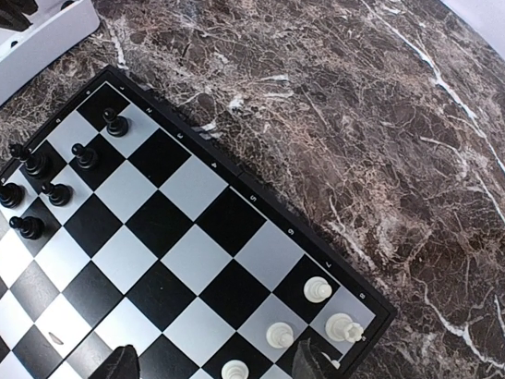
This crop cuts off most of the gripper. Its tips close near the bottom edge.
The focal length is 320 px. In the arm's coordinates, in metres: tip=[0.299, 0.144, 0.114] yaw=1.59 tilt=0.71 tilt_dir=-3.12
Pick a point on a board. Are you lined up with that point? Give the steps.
Board: pixel (171, 257)
Spot straight below the gripper: (216, 328)
Error right in the picture ≈ -0.028 m
Error up in the picture ≈ 0.044 m
Picture right, in the arm's axes = (cos(yaw), sin(yaw)) = (cos(1.59), sin(1.59)) = (-0.019, 1.000)
Picture up, in the arm's axes = (-sin(yaw), cos(yaw)) = (-1.000, -0.019)
Move = error right * picture right + error up * picture up = -0.028 * (-0.019, 1.000) + 0.044 * (-1.000, -0.019) = (-0.043, -0.029) m
New position = tip + move = (0.299, 0.144) + (-0.043, -0.029) = (0.256, 0.115) m
Length of the move = sqrt((-0.043)^2 + (-0.029)^2) = 0.052 m
Lined up (within 0.02 m)? 0.052 >= 0.02, so no
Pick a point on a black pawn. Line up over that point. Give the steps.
Black pawn: pixel (11, 194)
Spot straight below the gripper: (216, 328)
Error right in the picture ≈ -0.146 m
Error up in the picture ≈ 0.082 m
Picture right, in the arm's axes = (cos(yaw), sin(yaw)) = (cos(1.59), sin(1.59)) = (-0.019, 1.000)
Picture up, in the arm's axes = (-sin(yaw), cos(yaw)) = (-1.000, -0.019)
Move = error right * picture right + error up * picture up = -0.146 * (-0.019, 1.000) + 0.082 * (-1.000, -0.019) = (-0.079, -0.148) m
New position = tip + move = (0.299, 0.144) + (-0.079, -0.148) = (0.220, -0.004) m
Length of the move = sqrt((-0.079)^2 + (-0.148)^2) = 0.168 m
Lined up already (within 0.02 m)? 0.168 >= 0.02, so no
